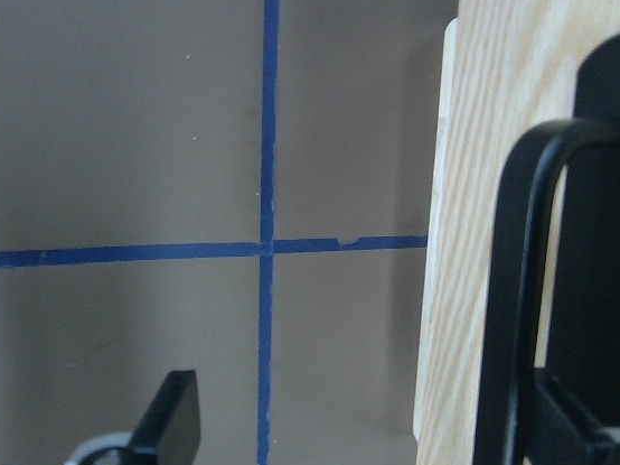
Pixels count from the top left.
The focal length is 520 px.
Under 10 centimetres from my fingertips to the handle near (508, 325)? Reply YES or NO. YES
